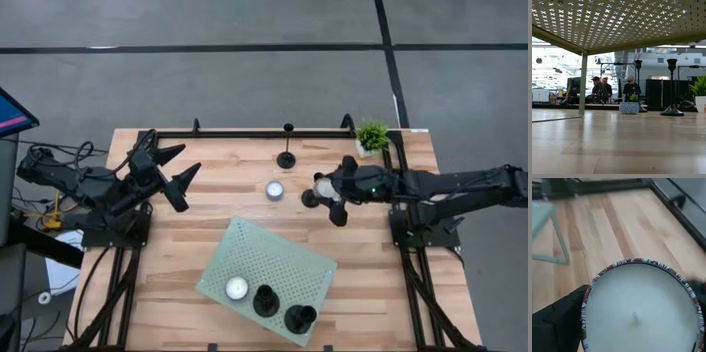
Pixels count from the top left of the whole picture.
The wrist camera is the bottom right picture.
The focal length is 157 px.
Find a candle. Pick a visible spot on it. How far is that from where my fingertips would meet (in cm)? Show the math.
Where the fingertips would meet: pixel (634, 292), depth ≈ 10.9 cm
Candle: pixel (640, 306), depth ≈ 9.0 cm
Ahead = object depth - fingertip depth = 9.0 - 10.9 = -1.9 cm
Right of the fingertips ≈ 0.2 cm
Down from the fingertips ≈ 0.5 cm
Total distance = √(ahead² + right² + down²) = √((-1.9)² + 0.2² + 0.5²) = 2.0 cm
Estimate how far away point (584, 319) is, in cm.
8.1
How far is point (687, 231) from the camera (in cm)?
48.3
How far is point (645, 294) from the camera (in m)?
0.092
